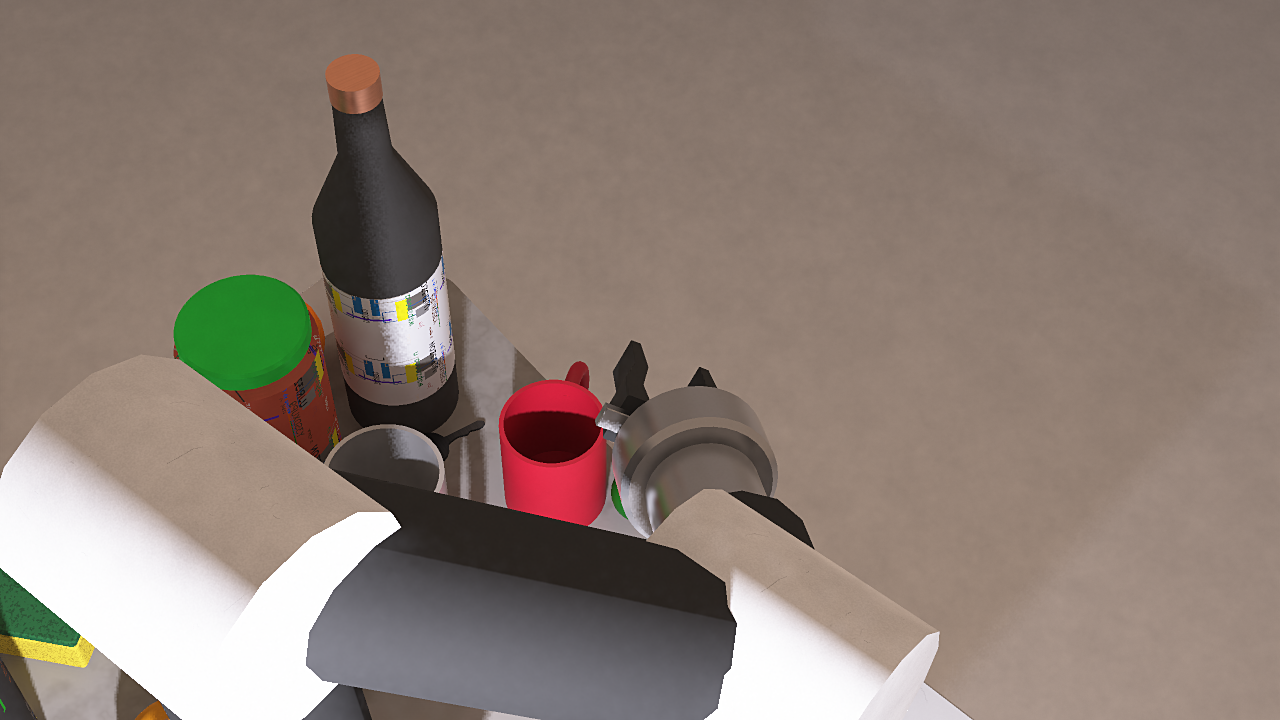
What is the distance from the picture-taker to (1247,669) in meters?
1.974

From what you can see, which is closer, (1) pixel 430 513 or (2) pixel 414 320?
(1) pixel 430 513

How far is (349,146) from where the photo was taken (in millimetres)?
977

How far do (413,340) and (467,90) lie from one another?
1.497m

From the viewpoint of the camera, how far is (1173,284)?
232.4cm

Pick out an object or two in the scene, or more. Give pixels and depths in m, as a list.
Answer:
- bottle (383,264): 1.024 m

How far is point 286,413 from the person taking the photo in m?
1.050

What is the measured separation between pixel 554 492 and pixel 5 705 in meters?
0.344

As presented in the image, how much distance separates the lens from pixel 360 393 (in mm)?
1137

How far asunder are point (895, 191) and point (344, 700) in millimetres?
1788

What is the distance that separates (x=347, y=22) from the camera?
2617mm

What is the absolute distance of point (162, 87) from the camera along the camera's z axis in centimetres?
252.6

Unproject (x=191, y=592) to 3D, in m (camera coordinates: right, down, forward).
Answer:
(-0.155, 0.080, 0.594)

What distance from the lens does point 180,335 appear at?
3.384ft

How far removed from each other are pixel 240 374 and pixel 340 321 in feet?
0.293

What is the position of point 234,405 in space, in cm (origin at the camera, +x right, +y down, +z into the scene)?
(-15.6, 1.8, 66.2)

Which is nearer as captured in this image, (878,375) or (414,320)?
(414,320)

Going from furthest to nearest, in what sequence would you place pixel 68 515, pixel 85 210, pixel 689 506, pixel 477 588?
pixel 85 210, pixel 689 506, pixel 477 588, pixel 68 515
